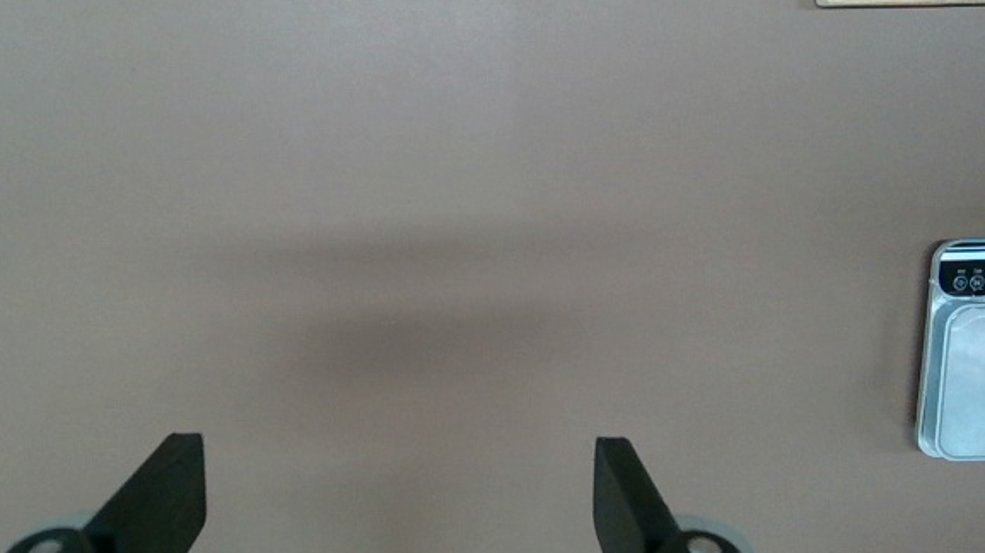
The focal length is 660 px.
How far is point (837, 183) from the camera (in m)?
0.57
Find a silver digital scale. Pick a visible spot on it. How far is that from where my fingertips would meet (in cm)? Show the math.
Where the fingertips would meet: at (402, 452), depth ≈ 16.4 cm
Silver digital scale: at (953, 364), depth ≈ 57.1 cm
Forward = object depth - fingertip depth = 57.1 - 16.4 = 40.7 cm
Right of the fingertips ≈ 45.4 cm
Down from the fingertips ≈ 7.9 cm
Total distance = √(forward² + right² + down²) = √(40.7² + 45.4² + 7.9²) = 61.5 cm
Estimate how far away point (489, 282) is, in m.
0.58
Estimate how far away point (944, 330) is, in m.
0.57
